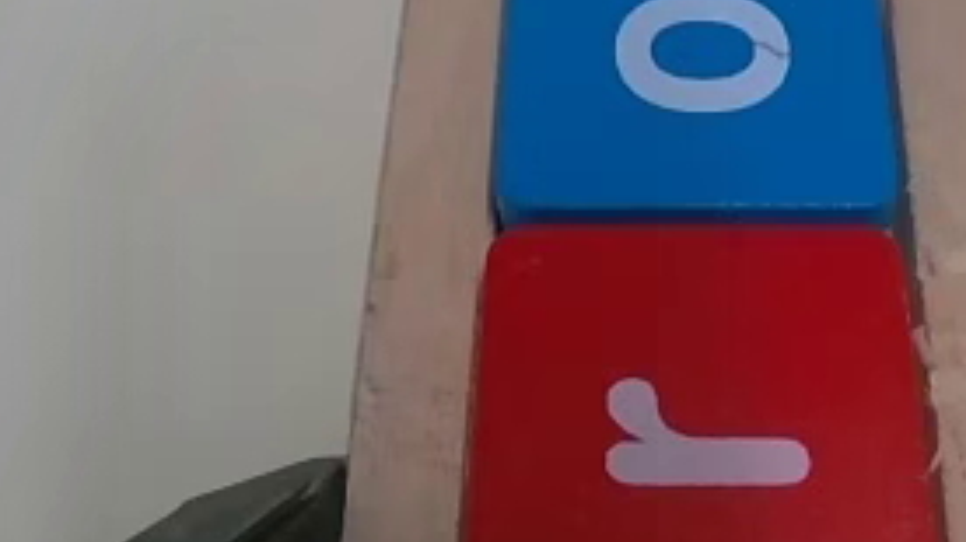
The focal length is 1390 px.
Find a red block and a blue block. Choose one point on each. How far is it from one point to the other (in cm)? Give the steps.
Red block: pixel (701, 449), depth ≈ 9.2 cm
Blue block: pixel (694, 64), depth ≈ 11.0 cm
Difference across the image ≈ 3.0 cm
Depth difference = 11.0 - 9.2 = 1.8 cm
Distance = √(difference across the image² + depth difference²) = √(3.0² + 1.8²) = 3.5 cm
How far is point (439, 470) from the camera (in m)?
0.100
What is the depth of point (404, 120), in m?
0.117
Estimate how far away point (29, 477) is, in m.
0.109
